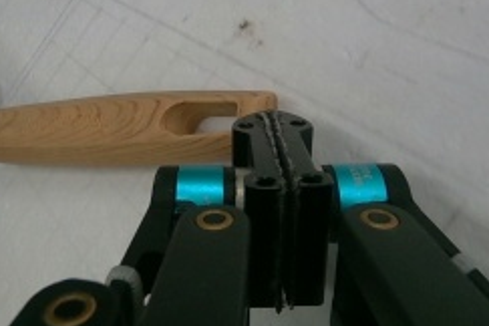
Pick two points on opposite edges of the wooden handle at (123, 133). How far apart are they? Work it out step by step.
True size ≈ 2.1 cm
Edges: (122, 96), (125, 164)
Size in the image = √((125 − 122)² + (164 − 96)²) = 68 px
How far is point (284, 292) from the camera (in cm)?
7.7
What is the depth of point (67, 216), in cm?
14.9
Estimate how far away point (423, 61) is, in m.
0.102
